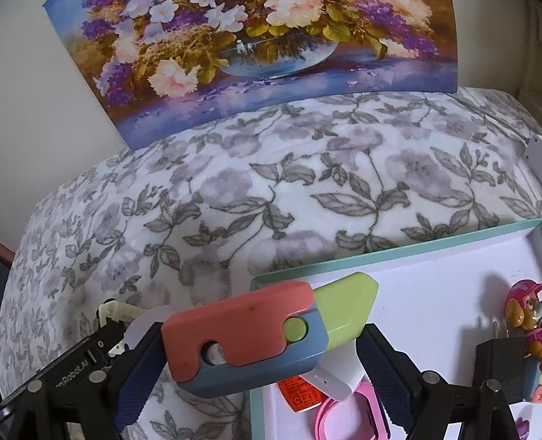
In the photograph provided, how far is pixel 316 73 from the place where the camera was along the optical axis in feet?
1.03

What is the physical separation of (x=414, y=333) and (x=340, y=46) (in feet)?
1.15

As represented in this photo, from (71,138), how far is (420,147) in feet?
2.19

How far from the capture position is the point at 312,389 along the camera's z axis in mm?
132

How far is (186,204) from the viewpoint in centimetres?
27.0

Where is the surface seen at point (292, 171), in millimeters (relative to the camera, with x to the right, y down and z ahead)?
(23, -52, 263)

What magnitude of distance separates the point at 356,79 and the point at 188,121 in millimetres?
271

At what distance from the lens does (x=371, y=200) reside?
8.77 inches

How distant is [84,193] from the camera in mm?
408

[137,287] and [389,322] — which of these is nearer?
[389,322]

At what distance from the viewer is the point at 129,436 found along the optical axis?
14.6 centimetres

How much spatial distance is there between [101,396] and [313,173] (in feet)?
0.82

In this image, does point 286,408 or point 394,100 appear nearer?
point 286,408

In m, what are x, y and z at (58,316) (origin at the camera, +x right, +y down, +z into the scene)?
(-0.316, 0.130, 0.249)

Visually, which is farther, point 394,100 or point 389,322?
point 394,100

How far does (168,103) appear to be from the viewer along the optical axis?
35.3 cm

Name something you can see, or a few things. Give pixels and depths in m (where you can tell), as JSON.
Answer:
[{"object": "lime blade", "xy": [347, 305], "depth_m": 0.100}, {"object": "teal-rimmed white tray", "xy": [439, 268], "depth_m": 0.169}, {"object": "orange tag", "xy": [300, 392], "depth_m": 0.133}, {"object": "flower painting", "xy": [257, 36]}, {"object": "pink watch", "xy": [347, 435], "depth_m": 0.120}, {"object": "black plug", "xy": [501, 362]}]

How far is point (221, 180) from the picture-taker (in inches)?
10.67
